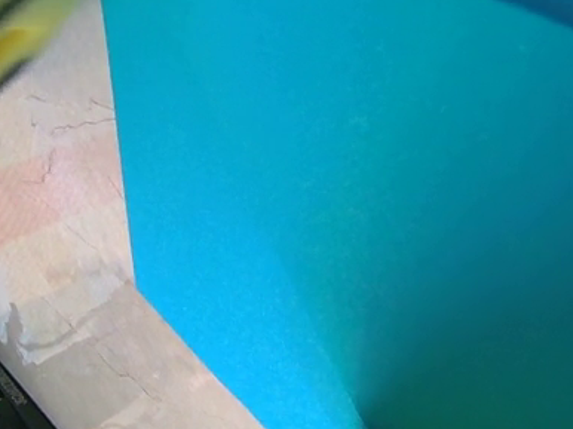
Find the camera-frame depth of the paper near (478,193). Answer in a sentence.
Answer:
It's roughly 55 mm from the lens.
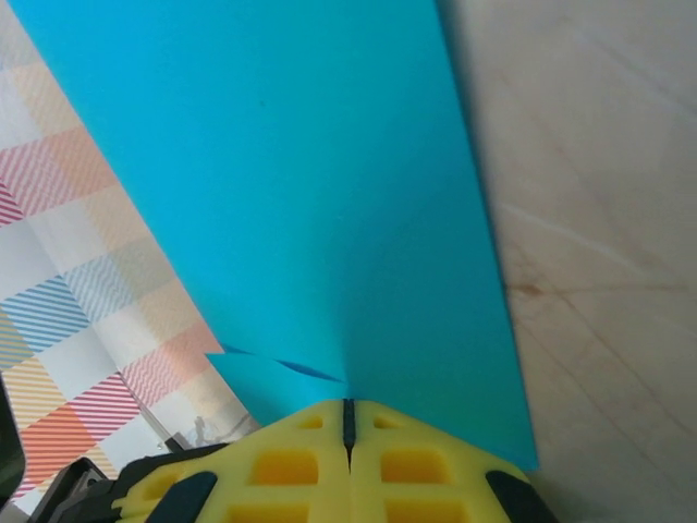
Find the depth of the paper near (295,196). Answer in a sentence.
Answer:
It's roughly 70 mm from the lens.
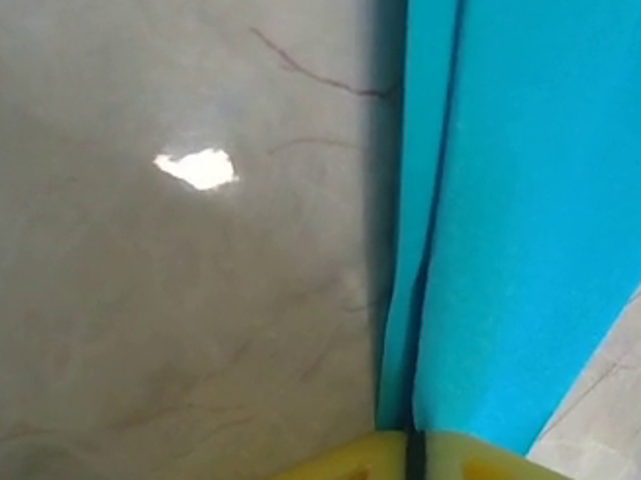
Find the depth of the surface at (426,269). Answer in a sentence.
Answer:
It's roughly 78 mm from the lens.
